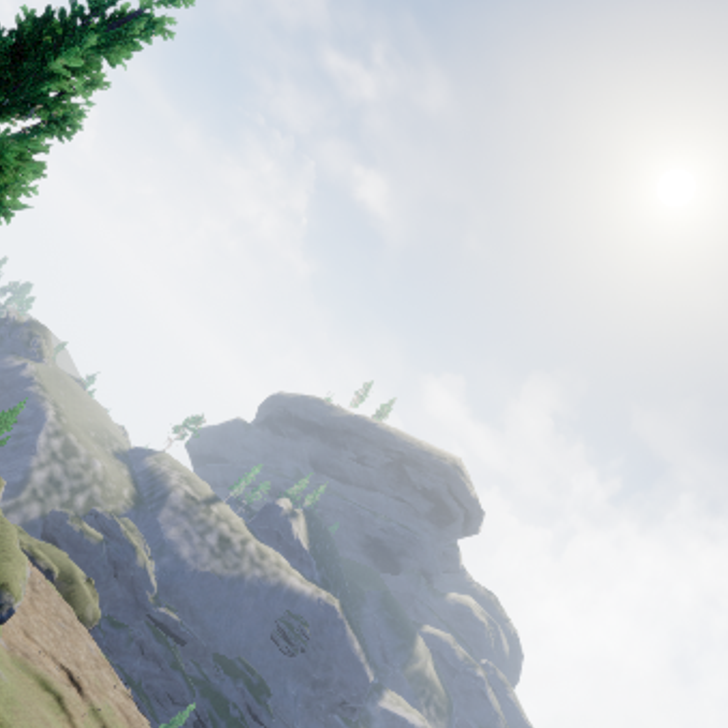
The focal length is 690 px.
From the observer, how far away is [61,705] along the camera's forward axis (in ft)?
153

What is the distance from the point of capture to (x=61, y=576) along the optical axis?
7148 cm

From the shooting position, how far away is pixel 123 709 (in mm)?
59784

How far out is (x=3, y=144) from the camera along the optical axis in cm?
741

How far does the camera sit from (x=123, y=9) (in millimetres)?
7963

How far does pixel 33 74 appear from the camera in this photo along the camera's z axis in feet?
24.0

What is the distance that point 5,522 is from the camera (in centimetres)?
4618

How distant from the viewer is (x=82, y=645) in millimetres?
62735
